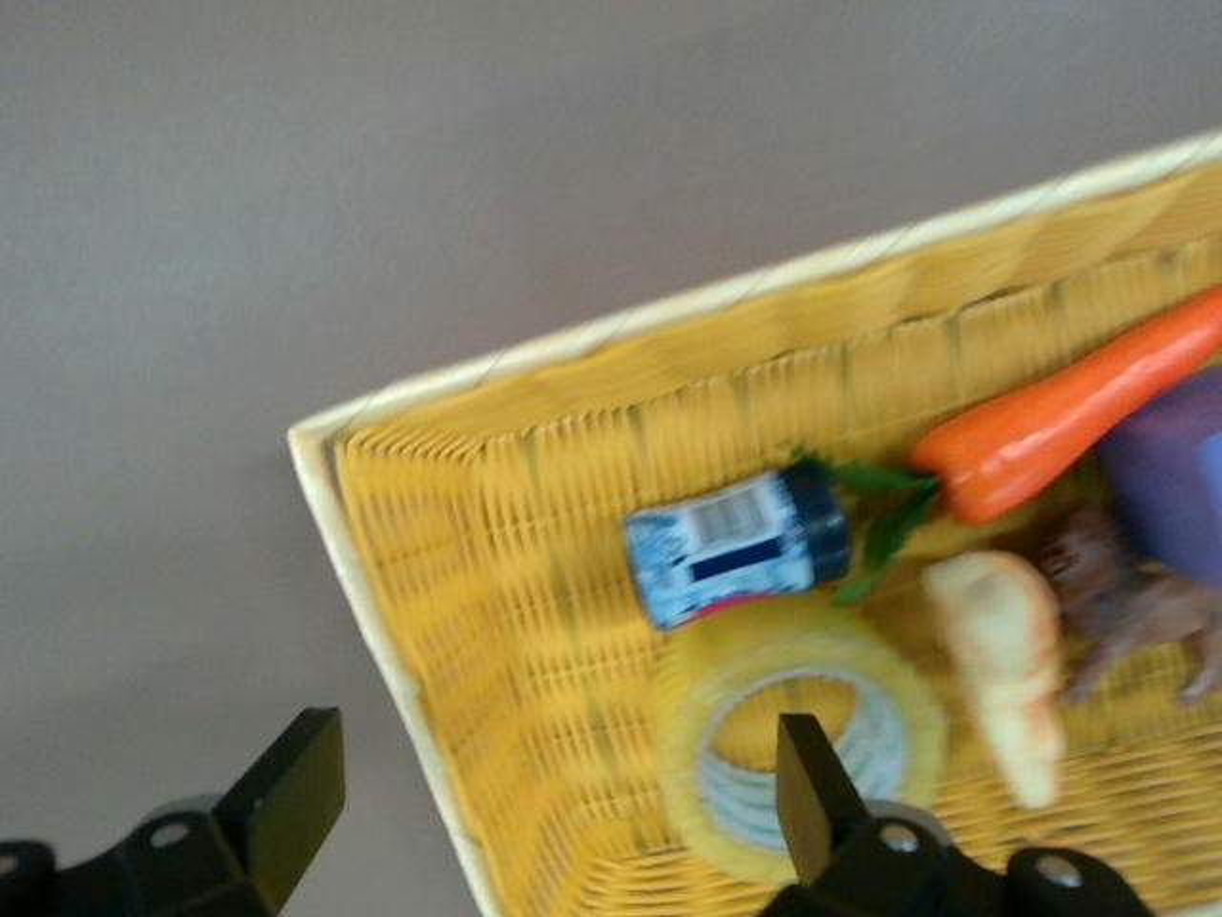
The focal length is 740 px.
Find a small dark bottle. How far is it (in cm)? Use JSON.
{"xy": [739, 547], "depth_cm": 26.5}
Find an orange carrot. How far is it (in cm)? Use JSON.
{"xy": [1070, 409], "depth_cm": 26.7}
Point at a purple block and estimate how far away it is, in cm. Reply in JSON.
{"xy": [1175, 478], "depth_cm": 26.3}
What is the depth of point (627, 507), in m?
0.308
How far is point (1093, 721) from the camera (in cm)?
32.9
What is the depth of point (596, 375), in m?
0.257
